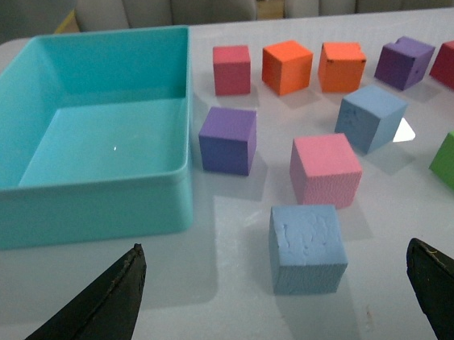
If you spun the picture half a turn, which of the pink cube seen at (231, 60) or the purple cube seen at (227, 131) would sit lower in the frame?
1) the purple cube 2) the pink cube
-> 2
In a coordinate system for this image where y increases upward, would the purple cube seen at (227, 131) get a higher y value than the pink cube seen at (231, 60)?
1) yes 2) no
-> 2
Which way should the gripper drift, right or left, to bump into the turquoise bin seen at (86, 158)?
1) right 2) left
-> 2
